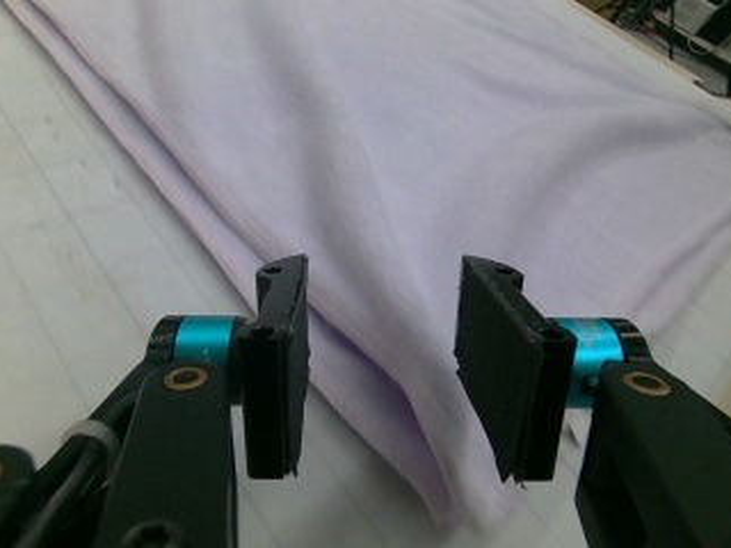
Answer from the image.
What's the depth to the spot at pixel x=579, y=366, in cm? Format: JSON

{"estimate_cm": 7.8}

From this vantage point, how far off is the spot at pixel x=145, y=400, in cm? Format: JSON

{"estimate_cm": 6.2}

Report the depth value at the spot at pixel x=439, y=341. Answer in cm. Format: JSON

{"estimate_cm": 14.8}

What's the spatial distance between the spot at pixel x=439, y=341 and the spot at pixel x=579, y=366, in cm? Format: JSON

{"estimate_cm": 7.1}

I'd like the distance from the camera to the spot at pixel x=462, y=517. Answer in cm. Format: JSON

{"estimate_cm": 11.1}

Estimate the distance from the camera to the spot at pixel x=261, y=101. Answer in cm. Format: JSON

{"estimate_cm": 21.2}

Please estimate how far the spot at pixel x=462, y=517 lies from the spot at pixel x=467, y=181. Answer in cm. Format: JSON

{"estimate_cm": 14.7}

I'm wondering how far the spot at pixel x=39, y=144 is from the spot at pixel x=261, y=101. Answer in cm. Format: JSON

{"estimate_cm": 8.9}

